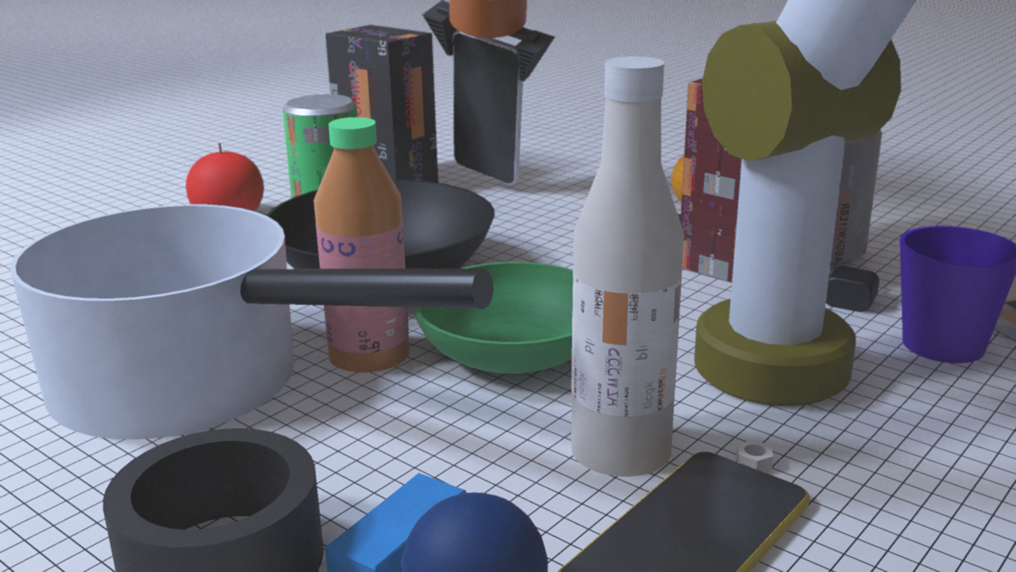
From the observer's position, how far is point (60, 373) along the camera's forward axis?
0.63 meters

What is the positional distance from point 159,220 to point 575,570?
1.381 ft

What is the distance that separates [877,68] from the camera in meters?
0.60

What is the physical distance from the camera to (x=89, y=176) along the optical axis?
1.14 meters

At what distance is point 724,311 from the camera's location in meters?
0.71

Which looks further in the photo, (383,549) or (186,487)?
(186,487)

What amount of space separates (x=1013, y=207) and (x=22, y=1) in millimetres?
2211

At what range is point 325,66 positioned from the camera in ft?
5.48

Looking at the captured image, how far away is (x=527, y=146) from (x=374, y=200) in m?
0.58

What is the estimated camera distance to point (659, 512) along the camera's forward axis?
54.6 cm

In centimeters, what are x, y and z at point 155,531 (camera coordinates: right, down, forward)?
(-16.2, 11.2, 47.3)

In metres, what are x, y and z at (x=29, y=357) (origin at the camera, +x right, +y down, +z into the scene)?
(-0.343, 0.051, 0.739)

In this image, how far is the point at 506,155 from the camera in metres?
1.04

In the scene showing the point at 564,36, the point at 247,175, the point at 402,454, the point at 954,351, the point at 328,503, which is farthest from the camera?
the point at 564,36

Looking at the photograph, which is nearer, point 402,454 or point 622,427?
point 622,427

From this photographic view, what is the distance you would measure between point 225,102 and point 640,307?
3.435 ft

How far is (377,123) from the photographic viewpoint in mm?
1024

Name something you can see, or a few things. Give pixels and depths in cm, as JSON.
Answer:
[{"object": "bottle", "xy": [360, 241], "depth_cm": 67.3}, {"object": "block", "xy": [386, 528], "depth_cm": 51.8}]
